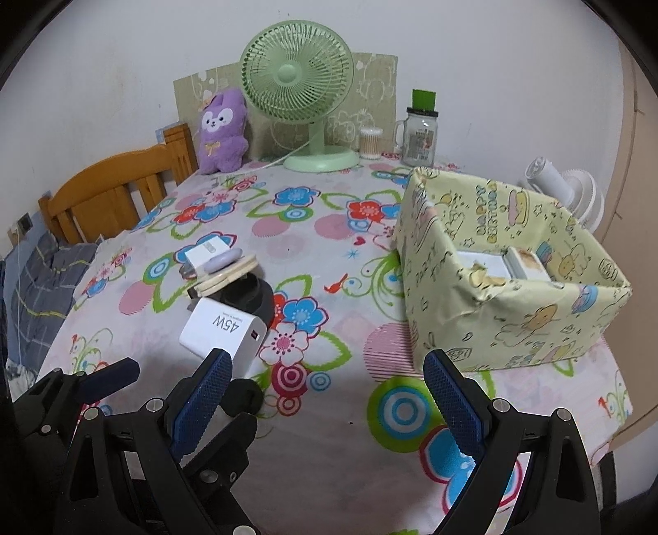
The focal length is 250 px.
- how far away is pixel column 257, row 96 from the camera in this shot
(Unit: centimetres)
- 36.8 cm
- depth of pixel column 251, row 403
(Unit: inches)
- 6.1 in
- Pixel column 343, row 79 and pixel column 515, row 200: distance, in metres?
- 0.337 m
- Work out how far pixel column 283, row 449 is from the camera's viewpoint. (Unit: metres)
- 0.135 m
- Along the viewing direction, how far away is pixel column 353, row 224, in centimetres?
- 32.3 cm
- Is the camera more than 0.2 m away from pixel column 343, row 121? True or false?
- true
